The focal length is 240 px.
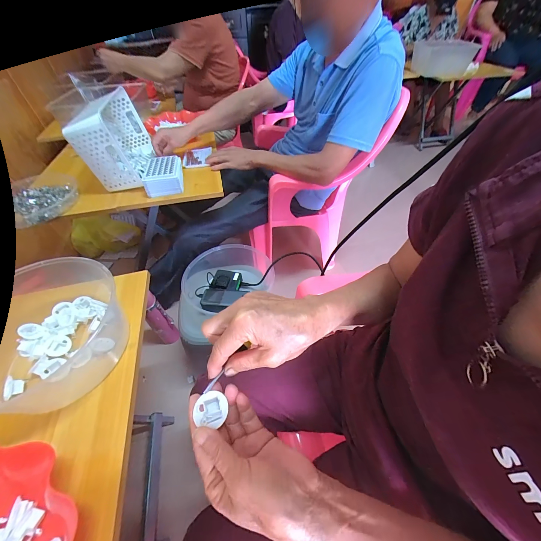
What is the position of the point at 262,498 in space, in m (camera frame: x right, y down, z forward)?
(-0.006, 0.166, 0.174)

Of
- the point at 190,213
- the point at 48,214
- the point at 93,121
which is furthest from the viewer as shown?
the point at 190,213

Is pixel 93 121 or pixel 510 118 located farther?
pixel 93 121

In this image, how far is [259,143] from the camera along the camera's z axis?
41.28 inches

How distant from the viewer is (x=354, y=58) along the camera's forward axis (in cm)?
62.2

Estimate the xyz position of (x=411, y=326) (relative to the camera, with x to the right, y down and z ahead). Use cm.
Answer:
(12.9, 5.1, 21.9)

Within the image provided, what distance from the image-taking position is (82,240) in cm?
122.2

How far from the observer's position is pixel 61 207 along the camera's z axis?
0.656 m

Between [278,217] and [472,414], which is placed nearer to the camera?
[472,414]

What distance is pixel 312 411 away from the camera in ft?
1.444

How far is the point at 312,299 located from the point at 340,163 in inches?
22.65

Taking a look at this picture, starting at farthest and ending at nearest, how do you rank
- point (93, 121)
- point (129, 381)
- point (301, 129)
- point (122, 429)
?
point (301, 129) > point (93, 121) > point (129, 381) > point (122, 429)

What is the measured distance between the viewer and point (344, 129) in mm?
639

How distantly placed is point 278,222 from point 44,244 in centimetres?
120.1

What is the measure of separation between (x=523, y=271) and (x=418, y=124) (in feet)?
8.231

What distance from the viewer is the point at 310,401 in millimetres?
442

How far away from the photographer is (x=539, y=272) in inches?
5.75

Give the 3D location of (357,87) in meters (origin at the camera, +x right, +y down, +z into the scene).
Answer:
(0.222, -0.467, 0.611)

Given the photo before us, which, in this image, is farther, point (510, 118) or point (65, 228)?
point (65, 228)

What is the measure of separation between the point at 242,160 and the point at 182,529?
104.8cm

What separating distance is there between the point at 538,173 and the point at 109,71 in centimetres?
157.2

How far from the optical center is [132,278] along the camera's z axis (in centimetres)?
51.0

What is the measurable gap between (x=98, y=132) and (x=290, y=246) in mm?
810
